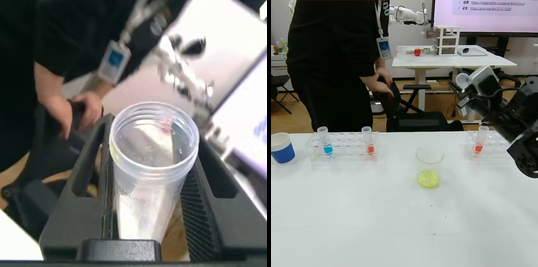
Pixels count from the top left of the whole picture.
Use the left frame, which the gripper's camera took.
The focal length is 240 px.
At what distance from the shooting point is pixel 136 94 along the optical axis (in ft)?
10.096

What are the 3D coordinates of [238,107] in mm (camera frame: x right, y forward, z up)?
(1089, 2534, 265)

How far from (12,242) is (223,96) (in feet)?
8.726

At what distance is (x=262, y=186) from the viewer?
2.693 meters

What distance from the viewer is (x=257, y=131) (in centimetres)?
251.6

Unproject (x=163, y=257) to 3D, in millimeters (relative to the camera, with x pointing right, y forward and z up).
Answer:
(225, 1793, -925)

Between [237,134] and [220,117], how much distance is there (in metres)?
0.251

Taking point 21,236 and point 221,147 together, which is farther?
point 221,147

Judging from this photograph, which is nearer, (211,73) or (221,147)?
(221,147)

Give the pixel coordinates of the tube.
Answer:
(149, 174)

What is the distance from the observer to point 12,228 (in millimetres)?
366

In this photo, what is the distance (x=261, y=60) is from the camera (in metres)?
2.427

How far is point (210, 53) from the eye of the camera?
8.761 feet

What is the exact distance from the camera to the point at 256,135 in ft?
8.276

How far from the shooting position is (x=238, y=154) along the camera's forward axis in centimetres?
259.6

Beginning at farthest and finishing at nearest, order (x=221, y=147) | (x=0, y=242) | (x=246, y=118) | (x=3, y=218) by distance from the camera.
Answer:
(x=246, y=118) > (x=221, y=147) > (x=3, y=218) > (x=0, y=242)

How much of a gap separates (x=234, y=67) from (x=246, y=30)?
384mm

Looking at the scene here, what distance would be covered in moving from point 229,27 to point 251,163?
1463 mm
